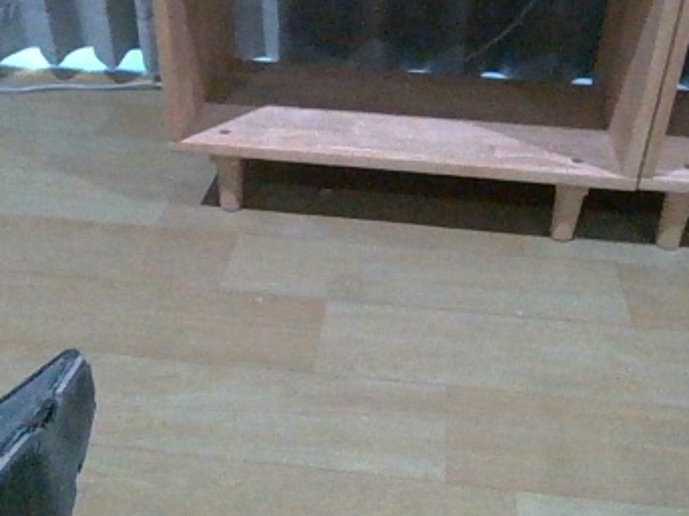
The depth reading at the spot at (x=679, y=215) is 102.5 cm.
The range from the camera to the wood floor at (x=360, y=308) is 94.8 cm.
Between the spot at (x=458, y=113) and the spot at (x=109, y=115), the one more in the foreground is the spot at (x=458, y=113).
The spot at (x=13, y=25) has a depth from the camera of 131.1 cm.
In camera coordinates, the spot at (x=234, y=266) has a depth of 100.3 cm.
